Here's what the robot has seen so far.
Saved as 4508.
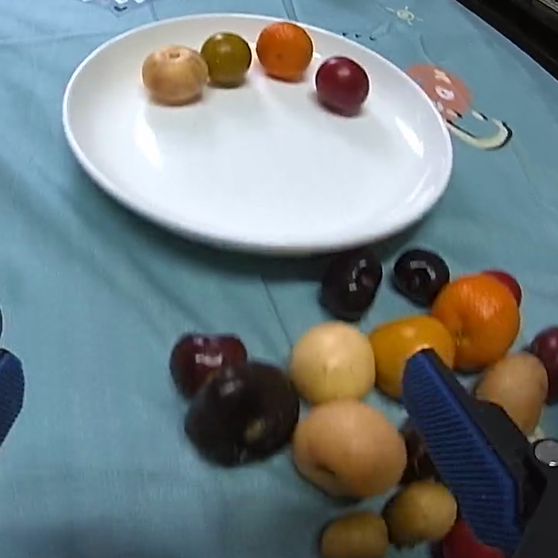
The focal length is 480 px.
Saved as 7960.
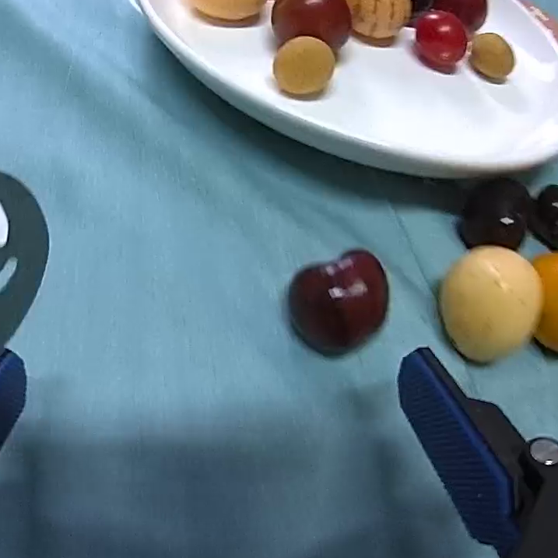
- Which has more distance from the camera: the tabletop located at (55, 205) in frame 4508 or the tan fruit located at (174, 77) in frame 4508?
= tan fruit
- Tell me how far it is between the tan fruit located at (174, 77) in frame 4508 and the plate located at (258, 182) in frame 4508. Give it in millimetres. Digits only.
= 95
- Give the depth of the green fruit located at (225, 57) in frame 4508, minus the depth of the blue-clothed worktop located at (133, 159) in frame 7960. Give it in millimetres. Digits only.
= 147
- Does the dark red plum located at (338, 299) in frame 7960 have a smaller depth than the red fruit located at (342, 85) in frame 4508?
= Yep
